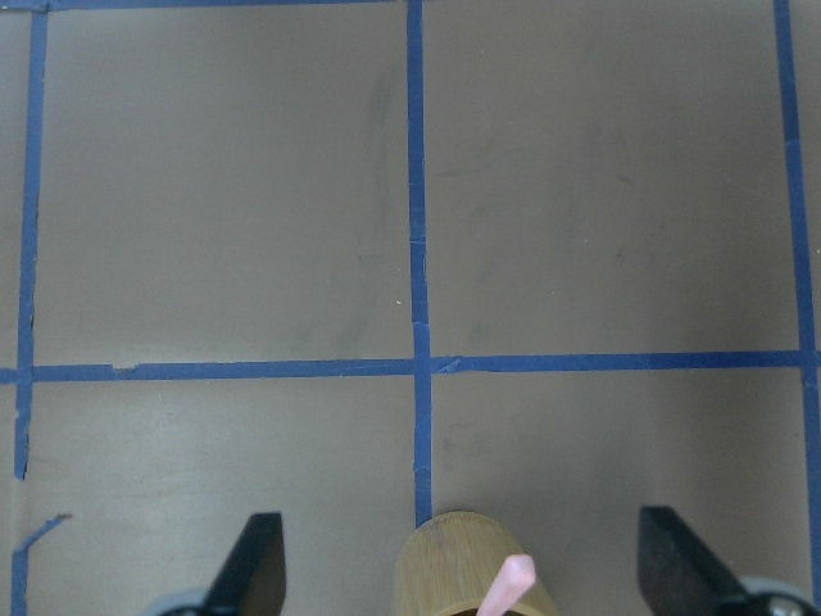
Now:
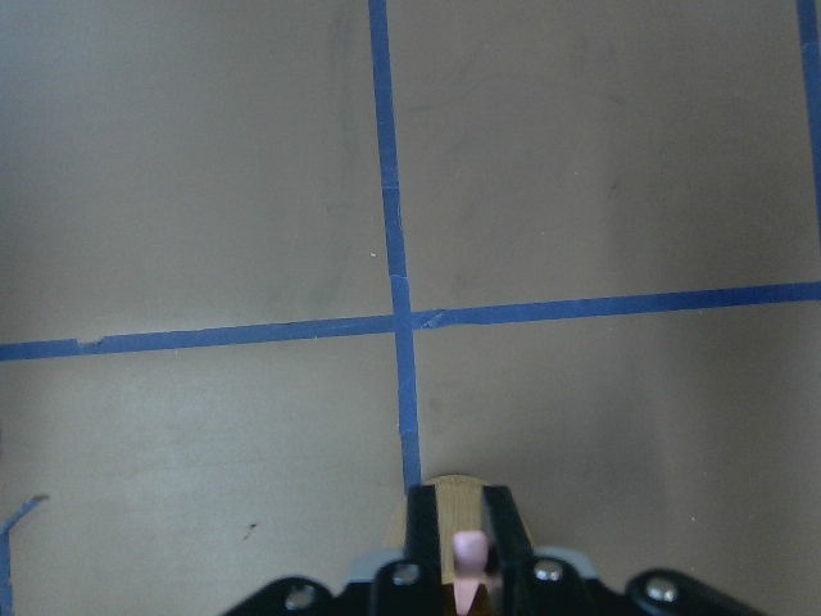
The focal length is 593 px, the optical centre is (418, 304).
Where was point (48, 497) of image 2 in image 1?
[71, 516]
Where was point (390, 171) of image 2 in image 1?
[419, 227]
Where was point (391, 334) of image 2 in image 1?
[411, 376]
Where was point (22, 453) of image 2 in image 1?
[49, 472]
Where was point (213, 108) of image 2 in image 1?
[259, 160]
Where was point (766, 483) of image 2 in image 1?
[746, 531]
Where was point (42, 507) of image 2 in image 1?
[65, 526]
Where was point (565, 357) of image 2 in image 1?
[569, 406]
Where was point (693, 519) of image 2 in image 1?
hidden
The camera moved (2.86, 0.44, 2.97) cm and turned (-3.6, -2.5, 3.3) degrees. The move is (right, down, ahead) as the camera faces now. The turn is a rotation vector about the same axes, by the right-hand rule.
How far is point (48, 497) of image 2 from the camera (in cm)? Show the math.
In image 1: (71, 516)
Lens distortion: small
Without the rotation = (71, 516) rotated by (3.6, 2.5, -3.3) degrees = (123, 488)
Parallax in x = 123 − 48 = 75 px
Pixels from centre = 123 − 418 = -295 px
Depth = (focal length × move right − pixels from centre × move ahead) / parallax = (593 × 2.86 − (-295) × 2.97) / 75 = (1695.98 − (-876.15)) / 75 = 2572.13 / 75 = 34.3 cm
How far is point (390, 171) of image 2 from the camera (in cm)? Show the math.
In image 1: (419, 227)
Lens distortion: small
Without the rotation = (419, 227) rotated by (3.6, 2.5, -3.3) degrees = (439, 188)
Parallax in x = 439 − 390 = 49 px
Pixels from centre = 439 − 418 = 21 px
Depth = (focal length × move right − pixels from centre × move ahead) / parallax = (593 × 2.86 − 21 × 2.97) / 49 = (1695.98 − 62.37) / 49 = 1633.61 / 49 = 33.3 cm
